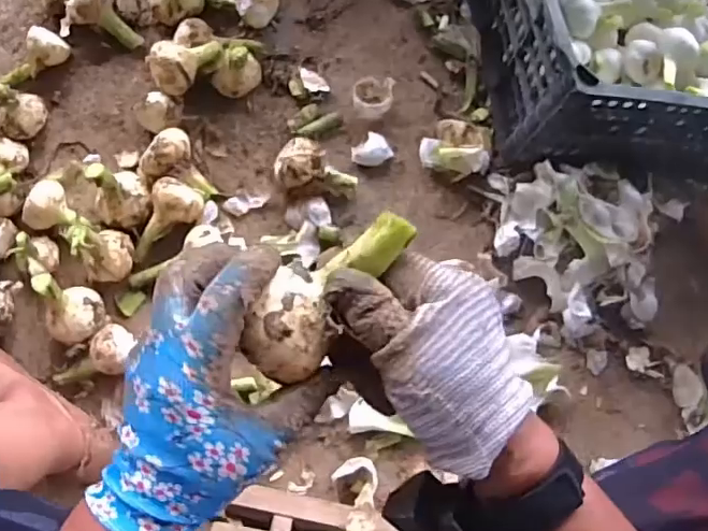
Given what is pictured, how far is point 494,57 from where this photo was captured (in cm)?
76.5

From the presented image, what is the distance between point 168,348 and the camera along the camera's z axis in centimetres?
27.9

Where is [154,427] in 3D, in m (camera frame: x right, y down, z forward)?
(-0.087, 0.071, 0.275)

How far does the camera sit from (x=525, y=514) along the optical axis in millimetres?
306

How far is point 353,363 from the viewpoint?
0.320 metres

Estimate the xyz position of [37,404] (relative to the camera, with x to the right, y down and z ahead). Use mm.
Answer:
(-289, 122, 546)

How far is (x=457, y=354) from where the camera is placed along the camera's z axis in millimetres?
289

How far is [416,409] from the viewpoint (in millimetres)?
291

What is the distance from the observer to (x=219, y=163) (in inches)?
28.51

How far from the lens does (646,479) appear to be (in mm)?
469

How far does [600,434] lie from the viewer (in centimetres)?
72.9

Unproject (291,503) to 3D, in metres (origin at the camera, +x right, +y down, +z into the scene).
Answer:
(-0.061, 0.241, 0.640)
